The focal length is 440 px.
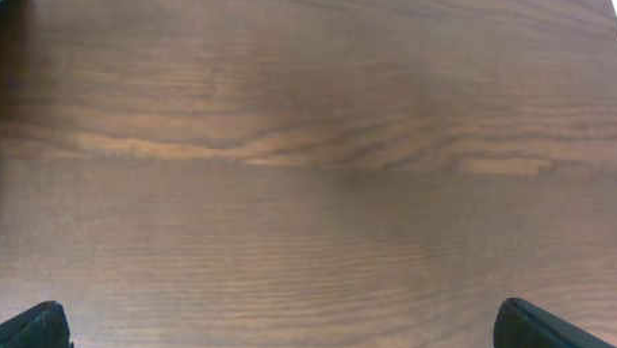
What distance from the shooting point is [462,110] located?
499 mm

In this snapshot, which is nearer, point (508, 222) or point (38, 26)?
point (38, 26)

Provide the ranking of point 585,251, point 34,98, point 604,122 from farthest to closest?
1. point 604,122
2. point 585,251
3. point 34,98

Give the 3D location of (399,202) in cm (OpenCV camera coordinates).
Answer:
(9.0, 2.8, 44.4)

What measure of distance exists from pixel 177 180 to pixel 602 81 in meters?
0.524

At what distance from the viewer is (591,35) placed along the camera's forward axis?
1.922ft

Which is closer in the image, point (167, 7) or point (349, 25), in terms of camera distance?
point (167, 7)

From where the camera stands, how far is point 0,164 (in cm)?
36.0

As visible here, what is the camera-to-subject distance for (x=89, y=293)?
348mm

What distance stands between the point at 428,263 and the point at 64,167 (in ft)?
1.144

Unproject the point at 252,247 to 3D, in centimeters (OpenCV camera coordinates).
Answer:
(-5.1, 6.6, 39.4)

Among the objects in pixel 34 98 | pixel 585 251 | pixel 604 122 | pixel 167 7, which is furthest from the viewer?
pixel 604 122

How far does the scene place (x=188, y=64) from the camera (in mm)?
433

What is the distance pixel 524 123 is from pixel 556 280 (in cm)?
17.3

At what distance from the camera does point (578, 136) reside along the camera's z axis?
0.529m

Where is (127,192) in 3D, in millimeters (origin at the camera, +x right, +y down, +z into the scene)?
(-161, 17, 380)

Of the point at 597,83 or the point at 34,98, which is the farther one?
the point at 597,83

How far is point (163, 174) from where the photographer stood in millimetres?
393

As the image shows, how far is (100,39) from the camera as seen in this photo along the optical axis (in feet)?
1.371

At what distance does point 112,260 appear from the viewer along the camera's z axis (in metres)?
0.360

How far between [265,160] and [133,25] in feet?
0.637

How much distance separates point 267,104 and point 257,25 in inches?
3.73

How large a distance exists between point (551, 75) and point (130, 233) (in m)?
0.509
